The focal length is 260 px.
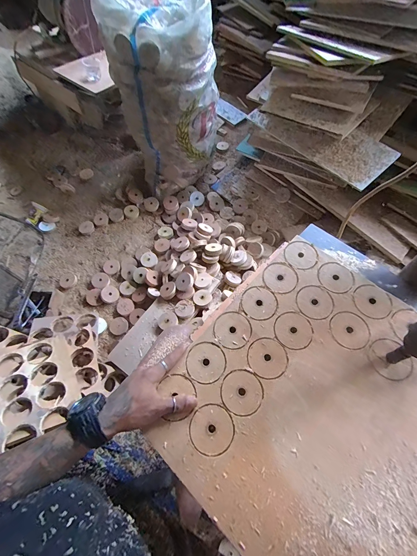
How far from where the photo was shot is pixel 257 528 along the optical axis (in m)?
0.330

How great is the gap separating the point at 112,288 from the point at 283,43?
1192 mm

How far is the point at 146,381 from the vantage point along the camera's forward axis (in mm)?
385

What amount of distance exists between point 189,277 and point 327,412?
0.609 metres

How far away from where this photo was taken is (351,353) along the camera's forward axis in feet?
1.409

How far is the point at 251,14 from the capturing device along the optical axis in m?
1.566

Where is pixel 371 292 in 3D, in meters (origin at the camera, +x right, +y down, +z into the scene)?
(0.296, 0.026, 0.480)

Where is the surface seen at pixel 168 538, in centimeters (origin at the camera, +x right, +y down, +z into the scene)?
(-6.0, 39.4, 39.7)

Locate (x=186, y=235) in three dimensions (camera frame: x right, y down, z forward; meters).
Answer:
(-0.089, -0.174, 1.077)

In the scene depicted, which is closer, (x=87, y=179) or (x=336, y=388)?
(x=336, y=388)

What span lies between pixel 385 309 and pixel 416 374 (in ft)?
0.358

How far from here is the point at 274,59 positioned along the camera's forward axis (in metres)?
1.067

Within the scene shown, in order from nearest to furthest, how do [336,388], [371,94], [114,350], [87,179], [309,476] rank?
[309,476] < [336,388] < [114,350] < [371,94] < [87,179]

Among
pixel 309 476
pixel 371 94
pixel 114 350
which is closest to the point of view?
pixel 309 476

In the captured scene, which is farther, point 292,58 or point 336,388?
point 292,58

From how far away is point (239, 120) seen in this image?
149.6 centimetres

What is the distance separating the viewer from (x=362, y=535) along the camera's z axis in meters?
0.324

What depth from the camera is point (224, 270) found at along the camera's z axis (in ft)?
3.352

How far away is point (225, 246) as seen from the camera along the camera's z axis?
1001mm

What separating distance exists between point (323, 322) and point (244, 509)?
0.294 m

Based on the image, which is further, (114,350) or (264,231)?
(264,231)

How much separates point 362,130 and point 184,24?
72.5 centimetres

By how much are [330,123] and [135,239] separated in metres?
0.887
